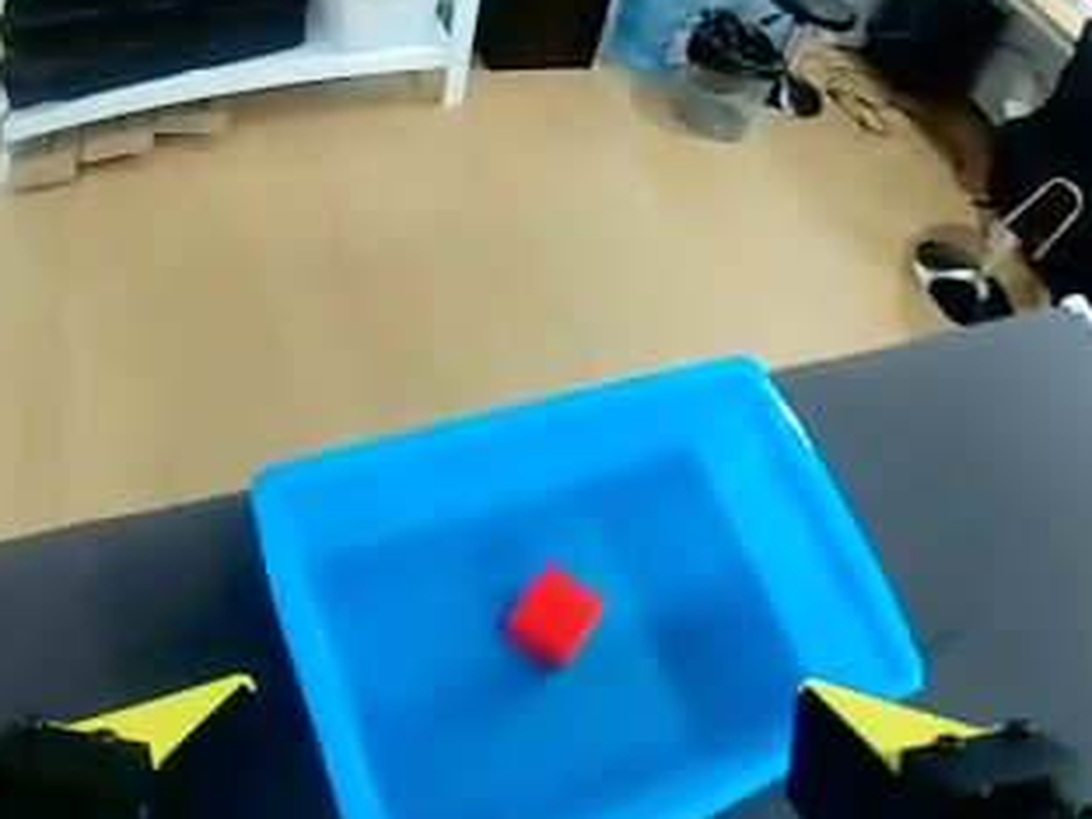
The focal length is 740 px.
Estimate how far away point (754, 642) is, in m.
0.327
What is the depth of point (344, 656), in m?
0.286
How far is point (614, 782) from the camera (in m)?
0.282
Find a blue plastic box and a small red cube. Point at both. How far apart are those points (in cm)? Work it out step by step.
Blue plastic box: at (495, 775), depth: about 27.5 cm
Small red cube: at (554, 617), depth: about 28.5 cm
Offset across the image: about 7.0 cm
Depth offset = 28.5 - 27.5 = 1.0 cm
Total distance = sqrt(offset across the image^2 + depth offset^2) = sqrt(7.0^2 + 1.0^2) = 7.1 cm
